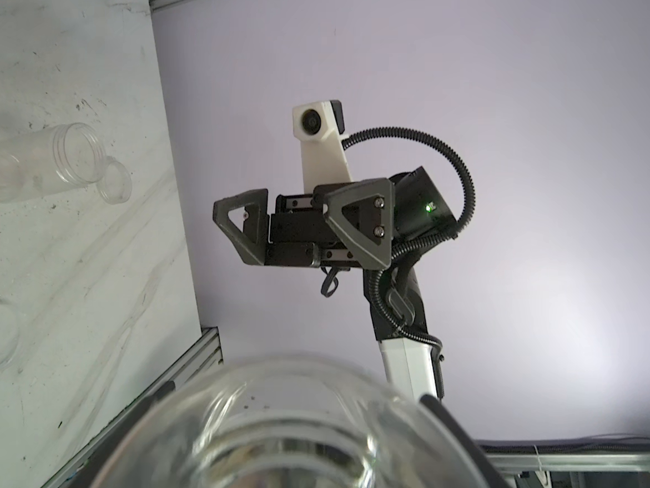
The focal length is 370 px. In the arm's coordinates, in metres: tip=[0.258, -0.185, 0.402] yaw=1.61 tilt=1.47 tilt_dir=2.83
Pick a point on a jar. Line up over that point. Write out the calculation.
Jar: at (287, 453)
Going straight down, the gripper lands at: (292, 416)
Error right in the image ≈ -0.015 m
Error up in the image ≈ -0.010 m
Image right, in the arm's axes = (cos(yaw), sin(yaw)) = (cos(1.61), sin(1.61)) = (-0.039, 0.999)
Image up, in the arm's axes = (-sin(yaw), cos(yaw)) = (-0.999, -0.039)
Move = error right × image right + error up × image up = -0.015 × (-0.039, 0.999) + (-0.010) × (-0.999, -0.039) = (0.011, -0.015) m
New position = tip + move = (0.258, -0.185) + (0.011, -0.015) = (0.269, -0.200) m
Length of the move = √(0.011² + (-0.015)²) = 0.019 m
Lined up already (within 0.02 m)? 0.019 < 0.02, so yes
